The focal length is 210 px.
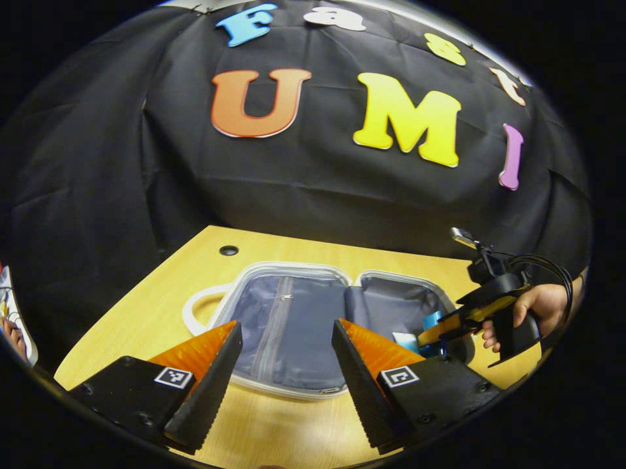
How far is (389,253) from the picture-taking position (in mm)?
630

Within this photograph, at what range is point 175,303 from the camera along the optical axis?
0.30 meters

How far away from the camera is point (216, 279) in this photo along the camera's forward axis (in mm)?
393

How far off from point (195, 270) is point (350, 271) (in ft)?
1.23

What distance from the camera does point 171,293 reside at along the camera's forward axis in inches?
12.64

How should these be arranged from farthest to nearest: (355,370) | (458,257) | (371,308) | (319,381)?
(458,257), (371,308), (319,381), (355,370)

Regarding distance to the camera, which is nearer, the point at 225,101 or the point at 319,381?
the point at 319,381

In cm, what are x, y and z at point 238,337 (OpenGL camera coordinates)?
(-5.0, -8.2, -12.1)

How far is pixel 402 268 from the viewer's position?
0.56m

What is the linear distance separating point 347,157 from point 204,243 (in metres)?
0.47

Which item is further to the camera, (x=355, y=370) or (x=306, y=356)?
(x=306, y=356)

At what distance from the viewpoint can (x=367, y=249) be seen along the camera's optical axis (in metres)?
0.63

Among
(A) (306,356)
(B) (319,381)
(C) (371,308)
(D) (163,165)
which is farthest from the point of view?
(D) (163,165)

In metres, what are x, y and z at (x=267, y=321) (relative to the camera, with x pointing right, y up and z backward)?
(-0.066, -0.149, -0.280)

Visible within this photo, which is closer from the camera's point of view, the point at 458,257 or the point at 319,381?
the point at 319,381

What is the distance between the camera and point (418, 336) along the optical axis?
309 millimetres

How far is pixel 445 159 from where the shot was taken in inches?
19.49

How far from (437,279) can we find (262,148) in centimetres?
64.7

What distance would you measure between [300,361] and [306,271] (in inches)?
8.00

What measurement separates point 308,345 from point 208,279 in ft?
0.87

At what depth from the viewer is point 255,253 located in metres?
0.52

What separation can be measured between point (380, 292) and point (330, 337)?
199mm

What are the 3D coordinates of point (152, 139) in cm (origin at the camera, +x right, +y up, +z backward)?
(-49.2, 34.8, -43.9)
